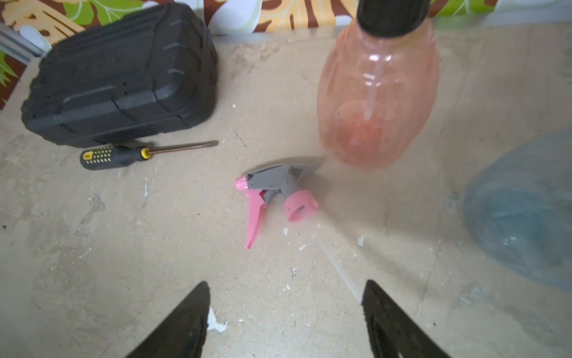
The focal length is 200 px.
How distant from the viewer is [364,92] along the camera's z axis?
121 millimetres

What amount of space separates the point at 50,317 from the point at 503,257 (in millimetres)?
473

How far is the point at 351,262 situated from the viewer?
7.20 inches

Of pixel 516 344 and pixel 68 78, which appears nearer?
pixel 516 344

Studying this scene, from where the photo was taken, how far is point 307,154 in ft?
0.725

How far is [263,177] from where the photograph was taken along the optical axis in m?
0.209

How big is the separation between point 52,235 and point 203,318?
34.6 centimetres

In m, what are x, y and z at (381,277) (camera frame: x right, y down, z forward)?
(0.084, 0.080, 0.174)

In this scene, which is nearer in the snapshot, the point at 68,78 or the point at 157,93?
the point at 157,93

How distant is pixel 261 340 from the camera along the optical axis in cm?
18.3

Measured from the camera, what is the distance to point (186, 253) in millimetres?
224

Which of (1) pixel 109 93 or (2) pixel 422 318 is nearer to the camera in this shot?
(2) pixel 422 318

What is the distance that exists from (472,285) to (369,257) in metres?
0.076

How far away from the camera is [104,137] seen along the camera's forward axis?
0.877ft

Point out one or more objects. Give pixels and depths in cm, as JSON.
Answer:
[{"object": "orange bottle", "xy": [378, 92], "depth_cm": 11.8}, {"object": "grey-and-pink nozzle", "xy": [272, 177], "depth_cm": 20.6}, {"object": "worktop", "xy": [154, 248], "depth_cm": 23.6}]

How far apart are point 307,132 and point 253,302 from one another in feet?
0.569

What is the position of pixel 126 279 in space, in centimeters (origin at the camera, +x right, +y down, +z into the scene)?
(-18.5, 11.0, 23.4)

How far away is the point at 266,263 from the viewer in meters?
0.200
